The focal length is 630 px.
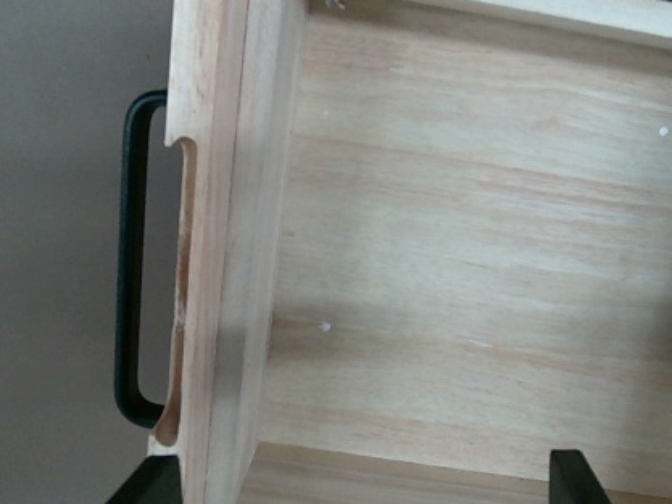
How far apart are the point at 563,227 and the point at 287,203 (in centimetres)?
15.0

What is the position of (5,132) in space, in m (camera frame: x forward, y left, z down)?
(0.572, 0.284, -0.104)

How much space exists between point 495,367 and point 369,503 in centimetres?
10.3

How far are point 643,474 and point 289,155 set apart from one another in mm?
292

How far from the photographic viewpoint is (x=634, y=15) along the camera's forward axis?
0.233 meters

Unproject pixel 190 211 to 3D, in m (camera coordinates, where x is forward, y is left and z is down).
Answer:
(0.250, 0.056, -0.016)

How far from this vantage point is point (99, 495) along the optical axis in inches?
26.67

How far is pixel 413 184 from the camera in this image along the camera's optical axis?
33.1 cm

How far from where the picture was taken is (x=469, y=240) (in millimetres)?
338

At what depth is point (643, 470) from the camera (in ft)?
1.229

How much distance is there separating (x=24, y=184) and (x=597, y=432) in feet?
1.682

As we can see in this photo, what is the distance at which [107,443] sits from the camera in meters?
0.657

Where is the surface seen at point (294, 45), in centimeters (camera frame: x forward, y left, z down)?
(28.6, 1.9, -9.4)

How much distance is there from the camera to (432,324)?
35.6 centimetres

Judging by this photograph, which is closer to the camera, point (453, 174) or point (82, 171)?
point (453, 174)

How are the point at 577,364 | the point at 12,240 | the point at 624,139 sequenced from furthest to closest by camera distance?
the point at 12,240
the point at 577,364
the point at 624,139

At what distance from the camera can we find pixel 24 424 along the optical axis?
25.97 inches

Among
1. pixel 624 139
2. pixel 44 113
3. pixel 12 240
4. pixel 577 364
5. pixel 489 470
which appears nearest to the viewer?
pixel 624 139

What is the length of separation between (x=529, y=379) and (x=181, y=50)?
10.32 inches

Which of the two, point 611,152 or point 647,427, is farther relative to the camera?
point 647,427

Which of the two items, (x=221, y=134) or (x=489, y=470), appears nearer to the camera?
(x=221, y=134)

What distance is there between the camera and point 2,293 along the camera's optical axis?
0.619m

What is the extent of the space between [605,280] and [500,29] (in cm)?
15.0
